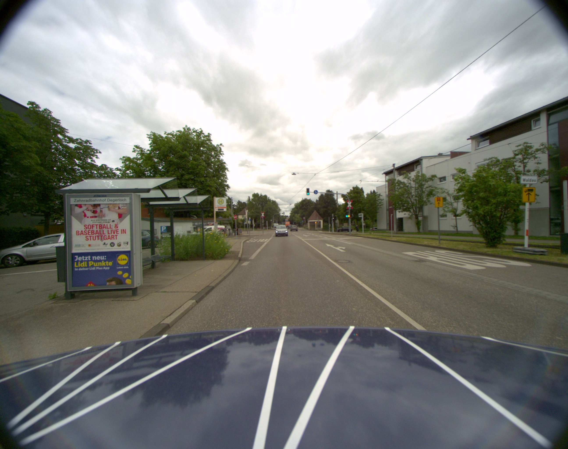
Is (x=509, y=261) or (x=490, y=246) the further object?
(x=490, y=246)

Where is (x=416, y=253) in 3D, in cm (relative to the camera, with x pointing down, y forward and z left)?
(143, 1078, -709)

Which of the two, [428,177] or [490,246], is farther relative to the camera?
[428,177]

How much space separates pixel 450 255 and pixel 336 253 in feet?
18.0

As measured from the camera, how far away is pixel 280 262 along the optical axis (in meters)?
9.39

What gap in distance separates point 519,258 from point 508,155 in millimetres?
18835

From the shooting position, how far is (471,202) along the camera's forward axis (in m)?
9.89

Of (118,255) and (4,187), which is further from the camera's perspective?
(4,187)

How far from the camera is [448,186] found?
25.8m

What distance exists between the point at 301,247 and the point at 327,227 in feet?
152

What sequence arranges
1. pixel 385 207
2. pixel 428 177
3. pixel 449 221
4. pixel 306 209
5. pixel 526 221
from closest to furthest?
pixel 526 221
pixel 449 221
pixel 428 177
pixel 385 207
pixel 306 209

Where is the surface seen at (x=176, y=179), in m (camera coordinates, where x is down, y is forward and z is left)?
(-6.29, 26.74, 14.52)

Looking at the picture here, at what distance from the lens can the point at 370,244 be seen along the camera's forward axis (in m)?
15.5

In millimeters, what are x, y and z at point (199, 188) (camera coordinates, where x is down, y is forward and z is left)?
(-5190, 27432, 11826)

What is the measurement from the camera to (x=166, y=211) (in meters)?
7.14

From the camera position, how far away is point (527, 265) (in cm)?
707

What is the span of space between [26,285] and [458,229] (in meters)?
32.3

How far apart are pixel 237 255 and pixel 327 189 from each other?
5323 cm

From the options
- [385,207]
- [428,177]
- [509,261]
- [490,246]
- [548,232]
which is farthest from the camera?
[385,207]

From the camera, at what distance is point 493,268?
23.1 ft

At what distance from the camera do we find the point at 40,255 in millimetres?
9461

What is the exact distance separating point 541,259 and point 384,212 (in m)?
36.6

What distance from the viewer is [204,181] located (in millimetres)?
29704
